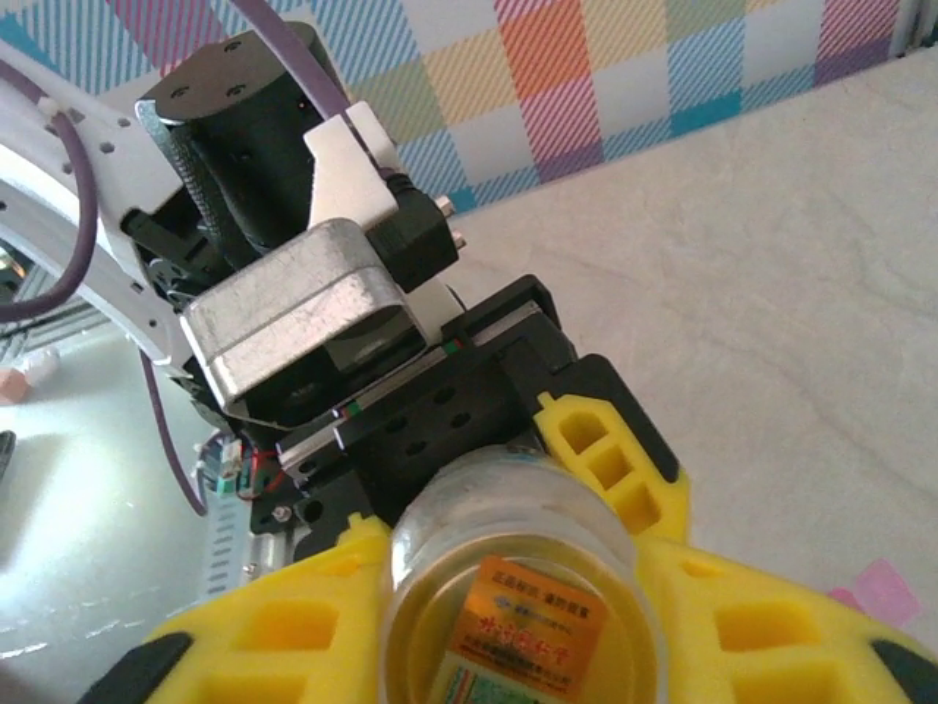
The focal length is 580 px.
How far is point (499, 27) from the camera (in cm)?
60.1
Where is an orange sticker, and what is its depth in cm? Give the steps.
Location: (529, 627)
Edges: (465, 603), (592, 653)
Size in pixels = √((592 - 465)² + (653 - 603)²) = 136 px
True size ≈ 1.4 cm
Depth = focal length · true size / size in pixels = 580 · 1.4 / 136 = 6.0 cm
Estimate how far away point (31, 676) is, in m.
0.483
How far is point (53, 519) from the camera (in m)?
0.592
